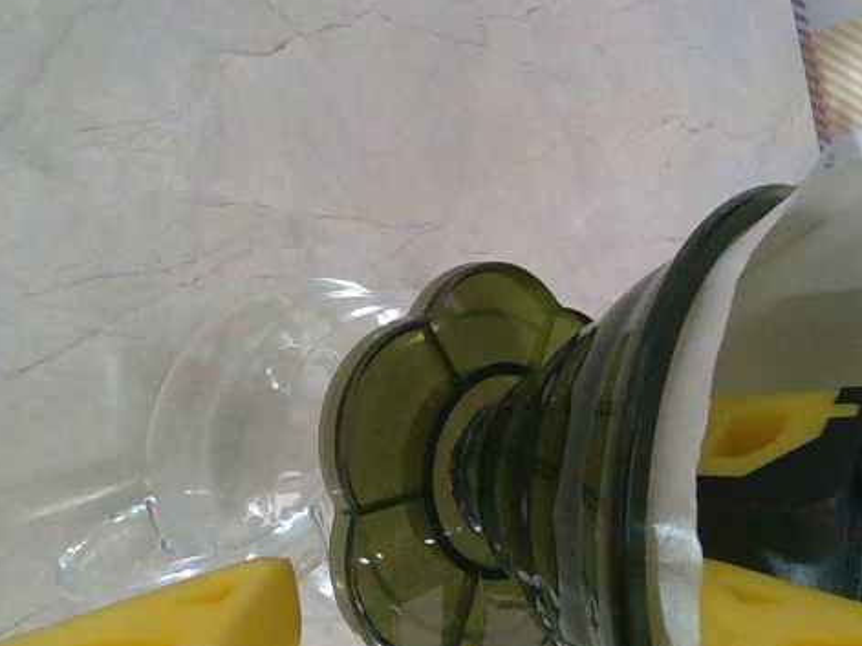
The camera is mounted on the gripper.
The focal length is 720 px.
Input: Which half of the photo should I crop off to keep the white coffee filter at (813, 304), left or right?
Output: left
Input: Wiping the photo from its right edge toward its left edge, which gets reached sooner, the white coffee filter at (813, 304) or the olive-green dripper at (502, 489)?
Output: the white coffee filter
